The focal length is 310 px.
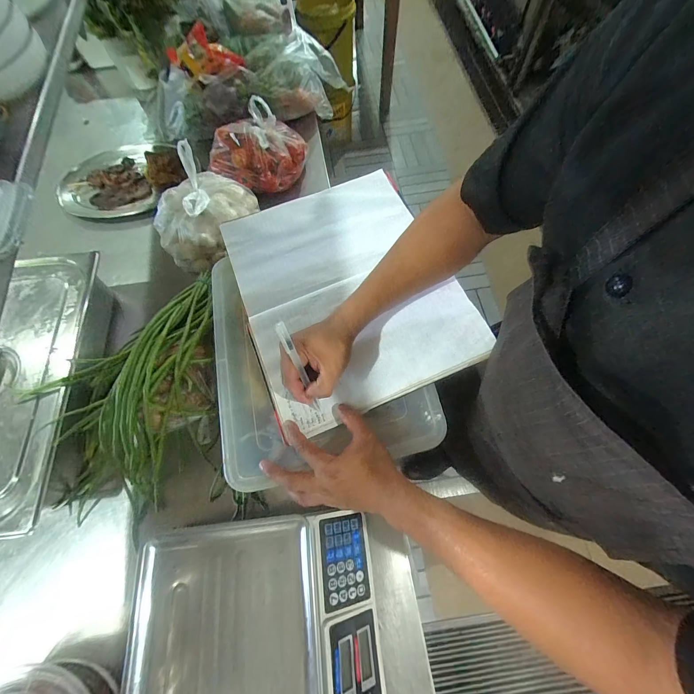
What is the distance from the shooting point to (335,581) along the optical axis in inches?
18.08

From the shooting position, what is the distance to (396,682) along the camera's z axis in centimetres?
46.9

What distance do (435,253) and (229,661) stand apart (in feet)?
1.971

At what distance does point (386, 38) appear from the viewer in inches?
48.16

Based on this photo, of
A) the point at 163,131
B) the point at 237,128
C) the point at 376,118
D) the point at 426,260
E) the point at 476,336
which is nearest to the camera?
the point at 426,260

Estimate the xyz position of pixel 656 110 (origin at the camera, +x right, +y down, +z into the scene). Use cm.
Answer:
(18.3, -14.0, 18.4)

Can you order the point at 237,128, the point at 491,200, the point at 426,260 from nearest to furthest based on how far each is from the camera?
the point at 491,200, the point at 426,260, the point at 237,128

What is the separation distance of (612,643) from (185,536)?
47.9 centimetres

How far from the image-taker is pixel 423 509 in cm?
34.3

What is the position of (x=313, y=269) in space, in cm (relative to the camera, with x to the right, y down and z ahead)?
(-5.5, -12.8, 51.4)

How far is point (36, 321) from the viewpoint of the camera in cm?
59.8

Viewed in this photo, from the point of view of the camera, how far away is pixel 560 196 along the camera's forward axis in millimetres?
235

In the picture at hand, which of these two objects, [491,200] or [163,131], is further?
[163,131]

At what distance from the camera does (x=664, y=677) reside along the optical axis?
217 millimetres

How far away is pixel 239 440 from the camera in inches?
17.49

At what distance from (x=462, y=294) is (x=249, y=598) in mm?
534

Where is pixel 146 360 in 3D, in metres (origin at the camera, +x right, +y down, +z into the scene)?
(-0.319, 0.021, 0.493)

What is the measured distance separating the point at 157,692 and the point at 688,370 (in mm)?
647

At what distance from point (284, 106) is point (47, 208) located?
2.157 ft

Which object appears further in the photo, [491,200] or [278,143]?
[278,143]

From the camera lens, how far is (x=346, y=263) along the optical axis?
20.34 inches

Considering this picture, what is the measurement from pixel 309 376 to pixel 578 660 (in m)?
0.346

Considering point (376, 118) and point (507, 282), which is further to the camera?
point (376, 118)
